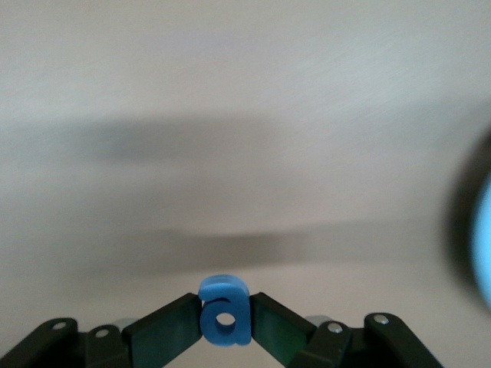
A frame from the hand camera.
Measured along its longest side, the small blue letter is about 0.032 m.
Edge to edge, the small blue letter spans 0.021 m.
The estimated depth of the small blue letter from the camera is 0.132 m.
